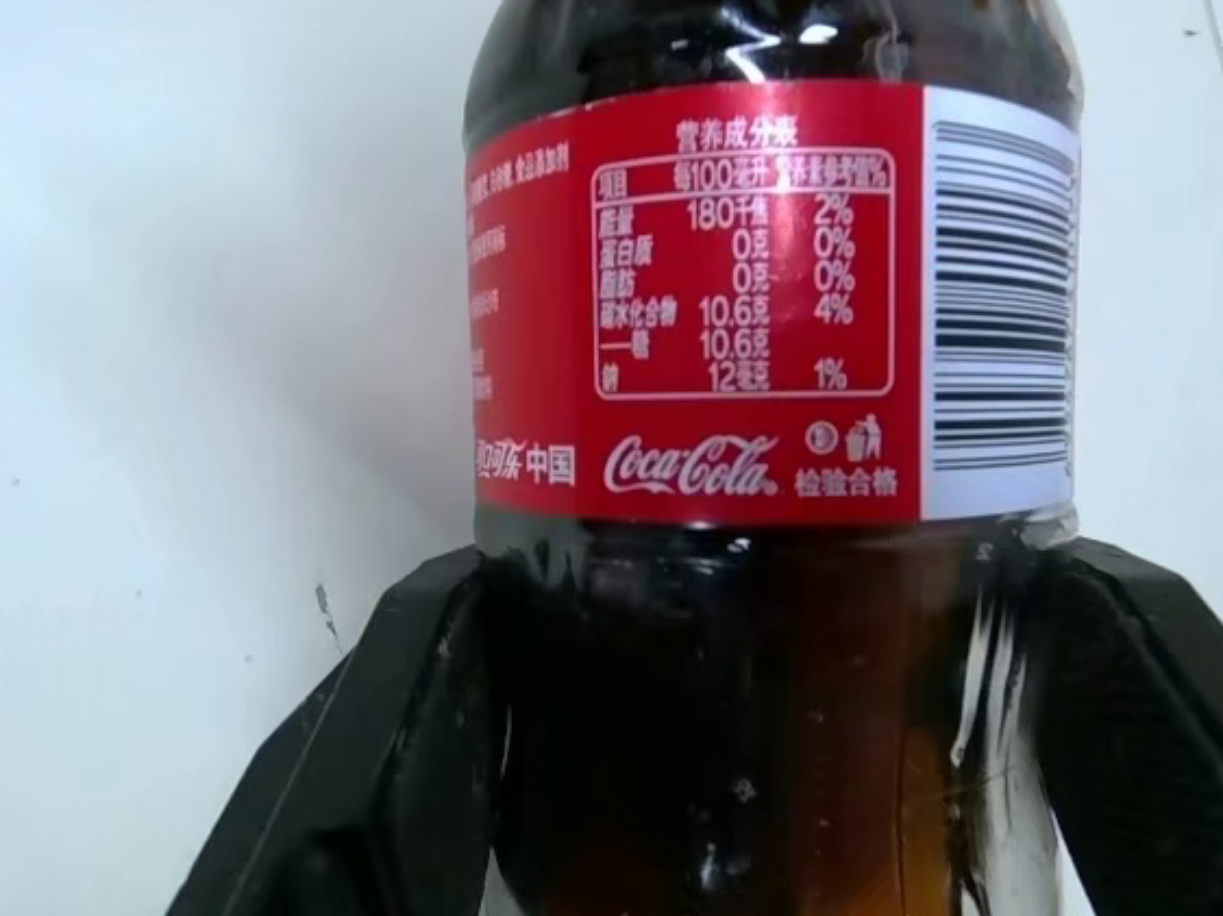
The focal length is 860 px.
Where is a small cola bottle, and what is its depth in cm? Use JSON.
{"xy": [775, 183], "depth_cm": 6.5}
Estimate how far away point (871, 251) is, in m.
0.065
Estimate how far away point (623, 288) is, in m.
0.067
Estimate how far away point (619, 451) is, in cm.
6.9
